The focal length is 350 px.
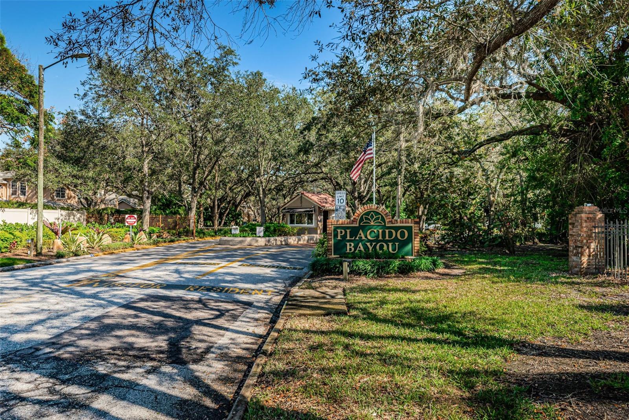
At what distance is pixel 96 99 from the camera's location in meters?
23.9

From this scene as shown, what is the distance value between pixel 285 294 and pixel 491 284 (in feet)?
17.0

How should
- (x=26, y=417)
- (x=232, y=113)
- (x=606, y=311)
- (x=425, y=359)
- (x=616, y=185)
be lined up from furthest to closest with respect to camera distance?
1. (x=232, y=113)
2. (x=616, y=185)
3. (x=606, y=311)
4. (x=425, y=359)
5. (x=26, y=417)

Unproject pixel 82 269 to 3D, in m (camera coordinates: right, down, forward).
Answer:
(-7.68, 1.97, 11.67)

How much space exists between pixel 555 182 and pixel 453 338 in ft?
37.6

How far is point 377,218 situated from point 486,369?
25.5 ft

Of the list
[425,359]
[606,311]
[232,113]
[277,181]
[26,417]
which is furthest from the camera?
[277,181]

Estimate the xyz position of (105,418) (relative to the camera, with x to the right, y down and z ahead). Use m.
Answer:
(-1.91, 1.90, 3.22)

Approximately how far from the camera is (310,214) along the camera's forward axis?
37.0 m

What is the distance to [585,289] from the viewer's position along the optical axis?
316 inches

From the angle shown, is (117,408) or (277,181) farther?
(277,181)

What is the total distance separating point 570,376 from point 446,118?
12.0 metres

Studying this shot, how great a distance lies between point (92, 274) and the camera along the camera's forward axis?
1060cm

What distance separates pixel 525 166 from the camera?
16.4 metres

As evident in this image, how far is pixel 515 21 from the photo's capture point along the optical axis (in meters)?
5.74

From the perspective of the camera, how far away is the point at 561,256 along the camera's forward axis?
48.4 ft

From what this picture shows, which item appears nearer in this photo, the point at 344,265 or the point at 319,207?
the point at 344,265

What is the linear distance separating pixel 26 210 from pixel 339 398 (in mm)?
26314

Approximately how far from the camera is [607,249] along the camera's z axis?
9.52 metres

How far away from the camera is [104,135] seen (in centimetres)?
2727

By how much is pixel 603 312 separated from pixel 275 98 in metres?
24.2

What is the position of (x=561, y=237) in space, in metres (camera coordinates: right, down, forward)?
(13.84, 1.55, 19.73)
